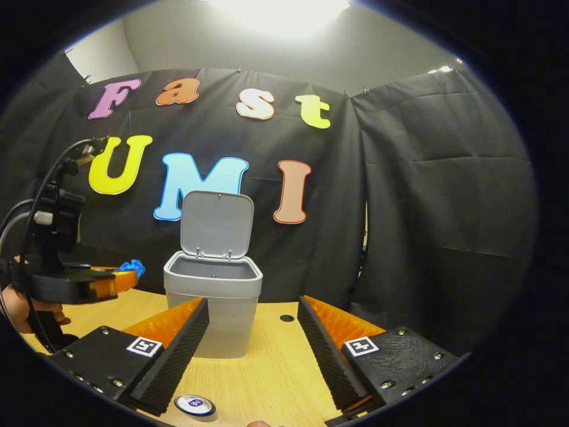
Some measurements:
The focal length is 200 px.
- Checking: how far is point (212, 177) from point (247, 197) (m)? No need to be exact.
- Roughly 0.27 meters.
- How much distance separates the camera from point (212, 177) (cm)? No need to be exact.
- Roughly 67 centimeters.
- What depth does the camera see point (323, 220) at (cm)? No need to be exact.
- Roughly 86 centimeters.
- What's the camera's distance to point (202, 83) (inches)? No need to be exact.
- Roughly 26 inches.
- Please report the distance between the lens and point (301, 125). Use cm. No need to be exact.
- Roughly 82 centimeters.
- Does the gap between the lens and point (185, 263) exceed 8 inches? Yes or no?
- Yes.
